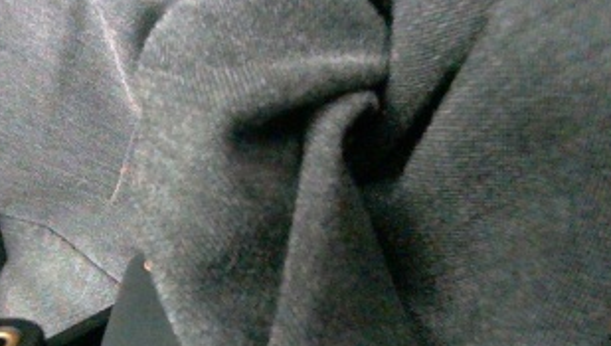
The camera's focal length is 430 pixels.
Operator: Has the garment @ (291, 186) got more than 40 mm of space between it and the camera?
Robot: Yes.
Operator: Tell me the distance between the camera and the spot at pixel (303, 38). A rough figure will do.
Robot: Roughly 67 mm.
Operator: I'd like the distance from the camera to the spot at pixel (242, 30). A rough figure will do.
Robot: Roughly 66 mm.
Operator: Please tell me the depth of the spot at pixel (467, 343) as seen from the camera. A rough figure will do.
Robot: Roughly 61 mm.
